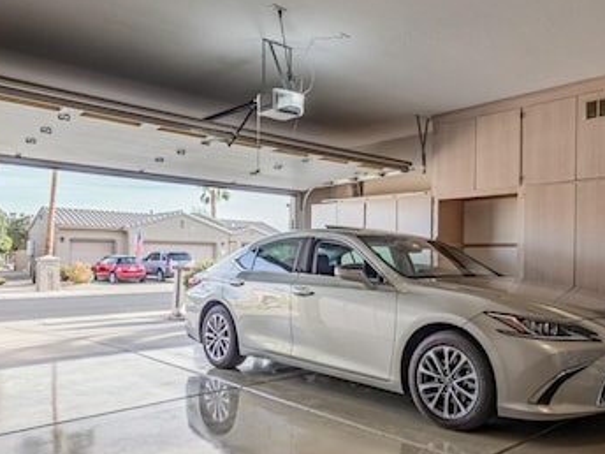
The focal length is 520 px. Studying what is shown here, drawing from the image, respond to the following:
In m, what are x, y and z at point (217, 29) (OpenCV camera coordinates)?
(-0.61, -1.49, 4.20)

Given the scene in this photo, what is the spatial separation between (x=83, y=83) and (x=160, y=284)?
656 inches

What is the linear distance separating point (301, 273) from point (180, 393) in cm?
131

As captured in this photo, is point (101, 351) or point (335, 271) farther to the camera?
point (101, 351)

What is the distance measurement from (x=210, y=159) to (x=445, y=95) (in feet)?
10.4

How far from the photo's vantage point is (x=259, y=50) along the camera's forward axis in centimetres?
458

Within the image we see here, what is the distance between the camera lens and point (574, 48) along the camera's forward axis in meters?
4.09

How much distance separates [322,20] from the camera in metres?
3.90

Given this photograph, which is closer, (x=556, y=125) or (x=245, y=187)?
(x=556, y=125)

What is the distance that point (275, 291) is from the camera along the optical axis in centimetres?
448

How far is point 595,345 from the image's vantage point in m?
2.82

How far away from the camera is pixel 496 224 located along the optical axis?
243 inches

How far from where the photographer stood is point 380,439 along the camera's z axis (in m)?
3.02

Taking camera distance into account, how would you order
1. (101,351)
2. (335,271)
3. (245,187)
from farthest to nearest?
1. (245,187)
2. (101,351)
3. (335,271)

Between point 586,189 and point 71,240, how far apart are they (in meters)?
24.4

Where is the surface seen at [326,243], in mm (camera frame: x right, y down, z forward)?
(216, 142, 4344)

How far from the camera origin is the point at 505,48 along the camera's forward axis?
4.19m

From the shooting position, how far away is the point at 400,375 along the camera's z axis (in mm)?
3485

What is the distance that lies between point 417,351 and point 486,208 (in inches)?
139

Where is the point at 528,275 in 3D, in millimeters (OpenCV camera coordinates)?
(2380, 507, 5198)

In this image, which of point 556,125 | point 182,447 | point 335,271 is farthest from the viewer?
point 556,125

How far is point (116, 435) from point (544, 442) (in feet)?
8.30

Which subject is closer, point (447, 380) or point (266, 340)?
point (447, 380)
